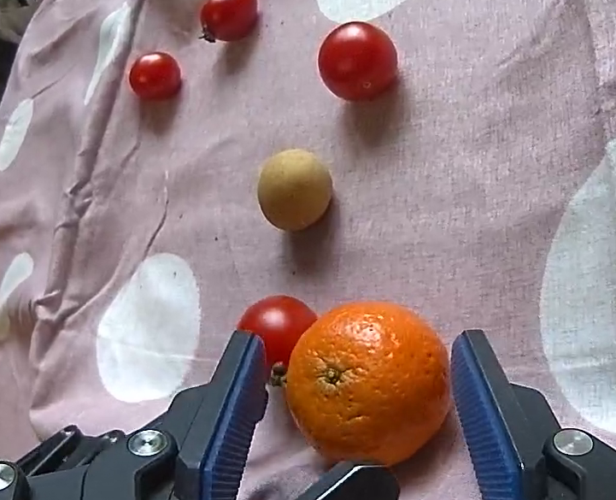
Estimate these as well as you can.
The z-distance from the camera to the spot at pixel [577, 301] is 0.11 meters.
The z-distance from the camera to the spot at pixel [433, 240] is 0.15 meters.
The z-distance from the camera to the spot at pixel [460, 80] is 0.16 meters.
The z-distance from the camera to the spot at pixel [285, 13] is 0.24 meters.
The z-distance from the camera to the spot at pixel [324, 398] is 0.12 meters.
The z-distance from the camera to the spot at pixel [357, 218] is 0.17 meters.
